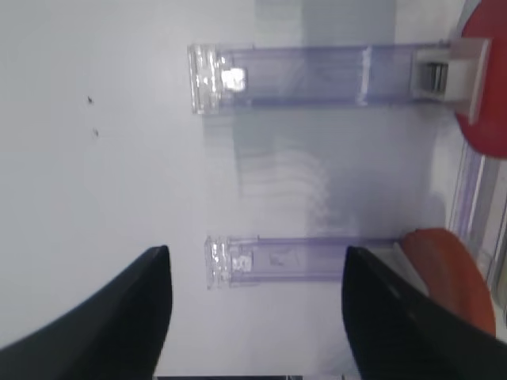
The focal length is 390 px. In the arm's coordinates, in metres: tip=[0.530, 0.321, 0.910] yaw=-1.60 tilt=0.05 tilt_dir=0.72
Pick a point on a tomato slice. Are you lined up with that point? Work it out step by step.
Tomato slice: at (485, 119)
Going straight down, the gripper lands at: (261, 149)
Error right in the image ≈ 0.106 m
Error up in the image ≈ 0.028 m
Image right, in the arm's axes = (cos(yaw), sin(yaw)) = (cos(-1.60), sin(-1.60)) = (-0.029, -1.000)
Image up, in the arm's axes = (-sin(yaw), cos(yaw)) = (1.000, -0.029)
Move = error right * image right + error up * image up = 0.106 * (-0.029, -1.000) + 0.028 * (1.000, -0.029) = (0.025, -0.107) m
New position = tip + move = (0.530, 0.321) + (0.025, -0.107) = (0.555, 0.214) m
Distance to move = sqrt(0.025^2 + (-0.107)^2) = 0.110 m
Lined up (within 0.02 m)? 0.110 >= 0.02, so no
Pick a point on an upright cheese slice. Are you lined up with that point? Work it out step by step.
Upright cheese slice: at (447, 273)
Going straight down, the gripper lands at: (261, 149)
Error right in the image ≈ 0.091 m
Error up in the image ≈ -0.043 m
Image right, in the arm's axes = (cos(yaw), sin(yaw)) = (cos(-1.60), sin(-1.60)) = (-0.029, -1.000)
Image up, in the arm's axes = (-sin(yaw), cos(yaw)) = (1.000, -0.029)
Move = error right * image right + error up * image up = 0.091 * (-0.029, -1.000) + (-0.043) * (1.000, -0.029) = (-0.046, -0.090) m
New position = tip + move = (0.530, 0.321) + (-0.046, -0.090) = (0.484, 0.231) m
Distance to move = sqrt((-0.046)^2 + (-0.090)^2) = 0.101 m
Lined up (within 0.02 m)? 0.101 >= 0.02, so no
